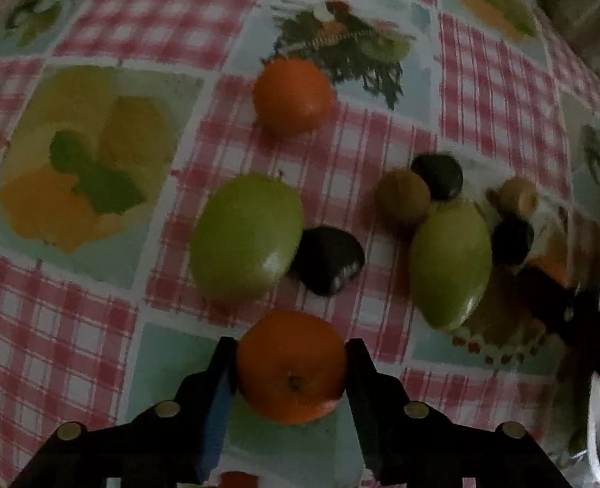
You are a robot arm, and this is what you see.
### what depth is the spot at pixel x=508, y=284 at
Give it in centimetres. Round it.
~17 centimetres

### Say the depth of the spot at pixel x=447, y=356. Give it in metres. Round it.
~0.15 metres

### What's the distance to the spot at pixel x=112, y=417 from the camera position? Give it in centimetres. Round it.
~12 centimetres

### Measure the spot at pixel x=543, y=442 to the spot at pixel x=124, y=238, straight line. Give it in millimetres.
~284 millimetres

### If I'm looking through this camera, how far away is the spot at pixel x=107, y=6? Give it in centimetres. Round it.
~16 centimetres

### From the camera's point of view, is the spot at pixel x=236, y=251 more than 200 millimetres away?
Nope

